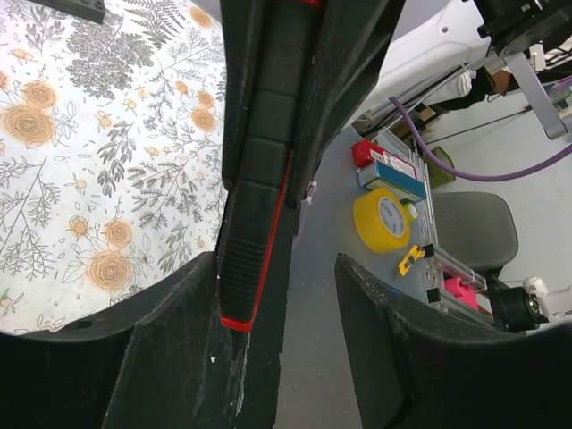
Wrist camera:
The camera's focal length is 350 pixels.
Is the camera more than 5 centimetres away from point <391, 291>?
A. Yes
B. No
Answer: A
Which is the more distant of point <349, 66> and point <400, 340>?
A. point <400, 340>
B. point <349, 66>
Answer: B
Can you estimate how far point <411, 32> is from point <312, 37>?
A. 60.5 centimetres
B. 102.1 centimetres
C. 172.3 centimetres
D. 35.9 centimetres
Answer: D
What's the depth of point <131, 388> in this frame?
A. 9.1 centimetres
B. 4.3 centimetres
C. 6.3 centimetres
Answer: C
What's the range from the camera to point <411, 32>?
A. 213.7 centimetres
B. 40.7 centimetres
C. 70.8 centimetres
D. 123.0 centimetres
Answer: B
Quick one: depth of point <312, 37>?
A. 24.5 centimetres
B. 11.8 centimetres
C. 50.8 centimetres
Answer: B
